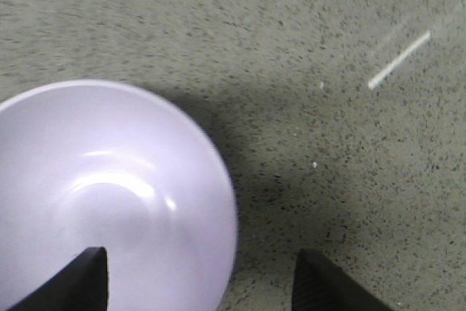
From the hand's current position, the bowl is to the left.
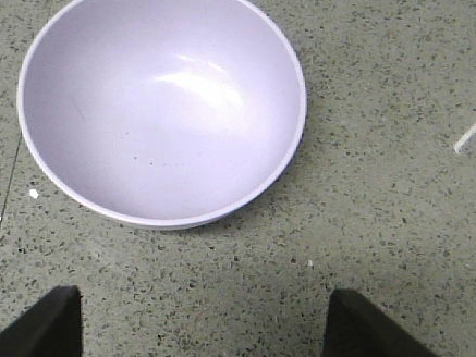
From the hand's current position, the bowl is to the left.
